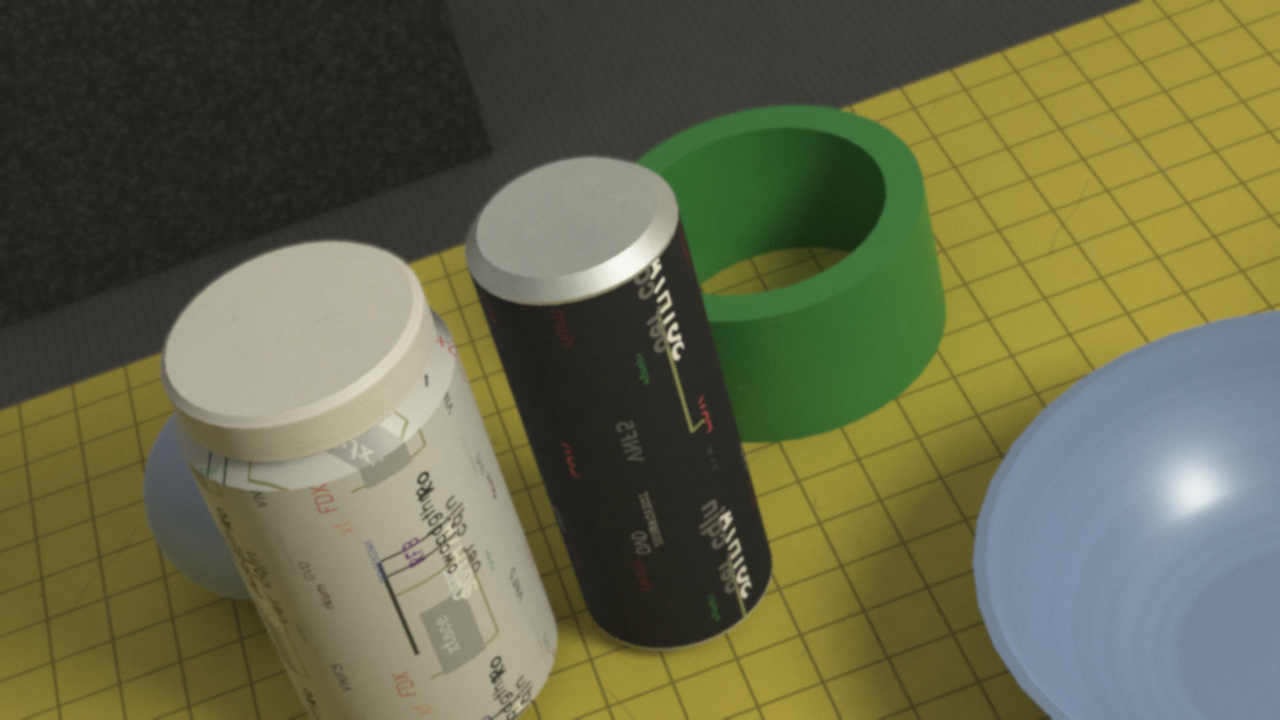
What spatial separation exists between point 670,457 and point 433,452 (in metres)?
0.06

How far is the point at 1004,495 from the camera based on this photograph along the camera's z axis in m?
0.62

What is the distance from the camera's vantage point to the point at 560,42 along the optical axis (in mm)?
2151

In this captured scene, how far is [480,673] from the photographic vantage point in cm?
63.2

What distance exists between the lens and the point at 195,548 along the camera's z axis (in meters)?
0.68

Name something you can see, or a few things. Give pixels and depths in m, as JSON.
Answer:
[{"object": "can", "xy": [623, 399], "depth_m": 0.597}]

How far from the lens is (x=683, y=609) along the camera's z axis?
2.122ft

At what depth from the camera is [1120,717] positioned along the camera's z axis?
596mm

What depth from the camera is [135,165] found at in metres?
1.96

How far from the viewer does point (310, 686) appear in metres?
0.64

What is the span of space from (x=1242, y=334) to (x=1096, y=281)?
0.314 ft

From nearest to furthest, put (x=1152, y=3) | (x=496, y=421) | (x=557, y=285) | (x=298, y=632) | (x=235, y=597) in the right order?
1. (x=557, y=285)
2. (x=298, y=632)
3. (x=235, y=597)
4. (x=496, y=421)
5. (x=1152, y=3)

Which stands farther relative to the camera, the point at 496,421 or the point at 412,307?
the point at 496,421

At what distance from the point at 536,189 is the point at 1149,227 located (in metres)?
0.23

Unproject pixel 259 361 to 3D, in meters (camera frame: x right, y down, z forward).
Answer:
(-0.090, 0.000, 0.583)

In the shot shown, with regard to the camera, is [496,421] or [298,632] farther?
[496,421]

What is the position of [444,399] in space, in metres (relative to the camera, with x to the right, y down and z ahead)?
(-0.047, 0.009, 0.590)

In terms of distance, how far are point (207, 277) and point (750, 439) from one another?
135.6 centimetres
